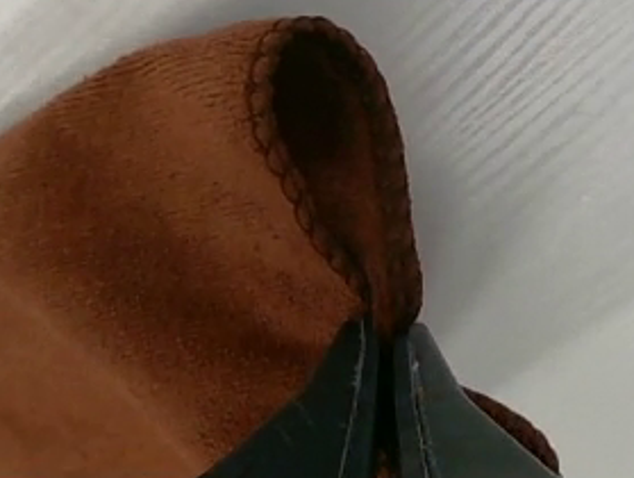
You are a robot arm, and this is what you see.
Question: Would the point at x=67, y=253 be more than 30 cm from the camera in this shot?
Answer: No

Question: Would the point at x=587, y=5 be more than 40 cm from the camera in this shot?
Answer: No

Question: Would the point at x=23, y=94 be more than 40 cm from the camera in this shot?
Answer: No

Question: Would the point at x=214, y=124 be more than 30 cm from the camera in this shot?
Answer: No

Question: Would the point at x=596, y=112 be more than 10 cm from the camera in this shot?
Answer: Yes

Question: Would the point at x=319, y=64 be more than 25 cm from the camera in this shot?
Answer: No

